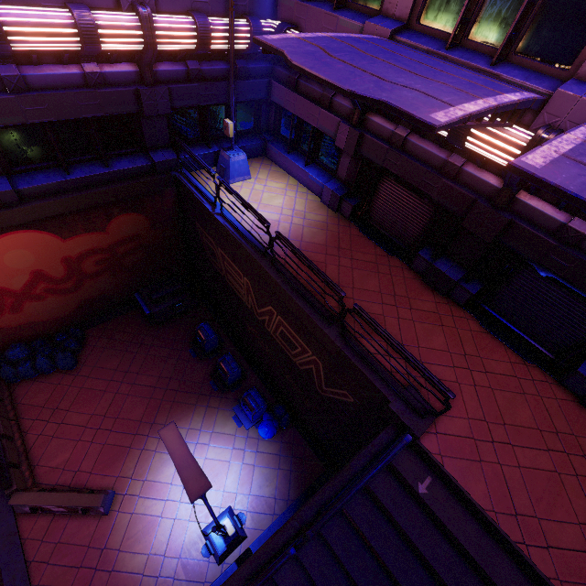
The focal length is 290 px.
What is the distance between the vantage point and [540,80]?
5.99 m

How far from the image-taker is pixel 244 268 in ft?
32.3

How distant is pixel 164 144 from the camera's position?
10867mm

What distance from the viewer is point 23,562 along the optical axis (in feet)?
26.8

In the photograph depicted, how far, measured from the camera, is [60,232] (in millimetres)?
10008

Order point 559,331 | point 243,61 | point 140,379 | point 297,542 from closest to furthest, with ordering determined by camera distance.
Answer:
point 297,542 → point 559,331 → point 243,61 → point 140,379

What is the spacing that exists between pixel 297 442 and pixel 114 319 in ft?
31.9

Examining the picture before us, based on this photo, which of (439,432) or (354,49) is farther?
(439,432)

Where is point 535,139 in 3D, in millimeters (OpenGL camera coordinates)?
(4772, 3022, -5773)

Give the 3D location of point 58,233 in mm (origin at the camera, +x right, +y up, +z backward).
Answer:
(-8009, 2014, -9992)

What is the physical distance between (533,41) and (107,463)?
53.5 feet

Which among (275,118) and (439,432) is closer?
(439,432)

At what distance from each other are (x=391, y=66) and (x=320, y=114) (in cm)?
558

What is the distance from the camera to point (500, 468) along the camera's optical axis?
6.28 meters

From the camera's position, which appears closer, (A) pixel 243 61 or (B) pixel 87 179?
(B) pixel 87 179

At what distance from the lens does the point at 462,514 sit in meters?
5.96

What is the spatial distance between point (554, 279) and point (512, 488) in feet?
16.6

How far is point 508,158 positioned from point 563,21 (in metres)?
2.58

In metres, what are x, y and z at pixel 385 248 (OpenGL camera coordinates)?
(3.32, 1.58, -10.45)

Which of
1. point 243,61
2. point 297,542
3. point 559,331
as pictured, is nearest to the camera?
point 297,542

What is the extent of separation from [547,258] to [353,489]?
6.78 metres

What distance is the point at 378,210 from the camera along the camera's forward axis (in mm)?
10719

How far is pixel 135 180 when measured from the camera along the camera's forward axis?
34.2 feet
